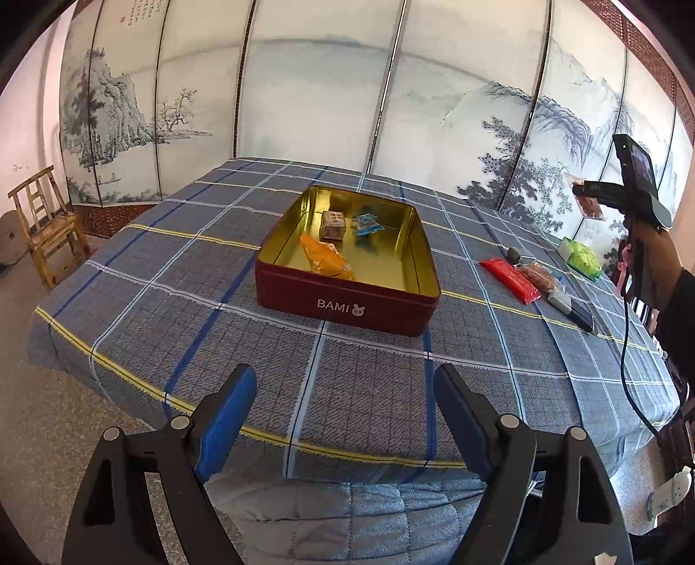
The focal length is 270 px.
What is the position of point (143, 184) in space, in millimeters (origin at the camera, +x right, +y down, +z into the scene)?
(-1028, -563, 980)

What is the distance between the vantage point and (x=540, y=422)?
195mm

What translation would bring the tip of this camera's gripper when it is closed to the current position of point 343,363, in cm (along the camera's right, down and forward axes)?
(-0.2, 2.4, 9.5)

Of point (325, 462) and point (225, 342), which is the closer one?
point (325, 462)

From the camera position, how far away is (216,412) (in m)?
0.073

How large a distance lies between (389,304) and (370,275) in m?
0.099

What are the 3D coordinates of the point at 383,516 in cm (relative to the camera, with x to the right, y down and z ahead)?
(3.3, 19.7, 17.8)

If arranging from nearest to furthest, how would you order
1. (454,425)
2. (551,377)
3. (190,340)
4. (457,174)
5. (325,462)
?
(454,425), (325,462), (190,340), (551,377), (457,174)

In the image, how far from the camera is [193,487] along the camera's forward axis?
0.148 ft

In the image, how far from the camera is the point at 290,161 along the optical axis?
697mm

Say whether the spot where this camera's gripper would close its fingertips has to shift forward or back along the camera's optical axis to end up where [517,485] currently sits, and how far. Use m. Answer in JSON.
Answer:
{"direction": "back", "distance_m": 0.086}

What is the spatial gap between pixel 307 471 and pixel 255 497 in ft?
0.442

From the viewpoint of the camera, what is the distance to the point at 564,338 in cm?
30.1

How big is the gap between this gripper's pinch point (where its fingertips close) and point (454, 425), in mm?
62

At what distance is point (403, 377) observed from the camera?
22.3cm

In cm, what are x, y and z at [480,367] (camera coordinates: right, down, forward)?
(13.8, 7.4, 24.4)

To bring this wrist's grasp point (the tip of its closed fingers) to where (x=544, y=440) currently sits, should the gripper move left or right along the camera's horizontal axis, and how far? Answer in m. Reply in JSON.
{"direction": "right", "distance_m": 0.064}

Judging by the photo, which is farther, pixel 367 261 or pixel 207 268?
pixel 367 261

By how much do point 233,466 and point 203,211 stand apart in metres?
0.389

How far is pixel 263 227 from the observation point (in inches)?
14.81

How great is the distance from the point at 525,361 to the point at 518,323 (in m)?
0.069

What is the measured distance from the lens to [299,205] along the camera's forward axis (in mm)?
368

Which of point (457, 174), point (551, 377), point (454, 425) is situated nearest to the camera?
point (454, 425)

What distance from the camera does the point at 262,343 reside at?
225mm

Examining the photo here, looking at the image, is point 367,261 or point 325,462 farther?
point 367,261

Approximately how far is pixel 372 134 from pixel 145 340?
848mm

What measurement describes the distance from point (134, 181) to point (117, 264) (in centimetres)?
117.7
